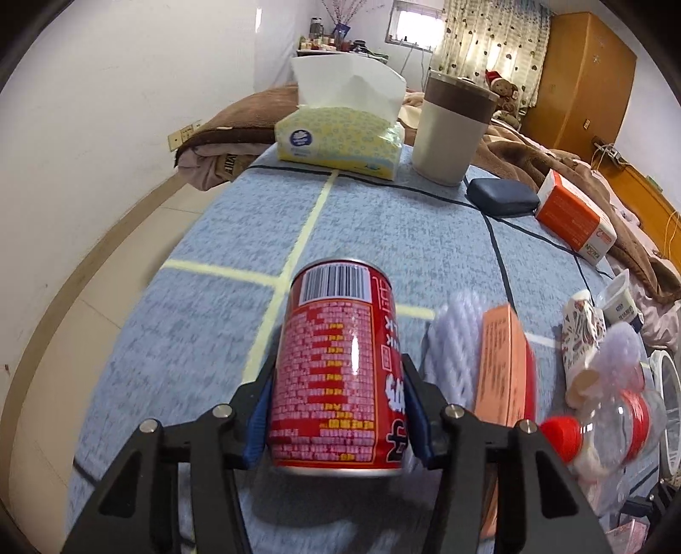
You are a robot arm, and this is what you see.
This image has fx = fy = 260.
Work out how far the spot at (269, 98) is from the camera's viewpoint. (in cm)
approx. 49.7 centimetres
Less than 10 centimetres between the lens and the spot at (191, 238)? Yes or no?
no
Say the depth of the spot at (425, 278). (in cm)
approx. 17.4 centimetres
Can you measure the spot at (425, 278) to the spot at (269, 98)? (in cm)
approx. 61.5 centimetres
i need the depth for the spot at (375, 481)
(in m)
approx. 0.095 metres
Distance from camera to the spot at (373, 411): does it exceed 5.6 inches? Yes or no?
no
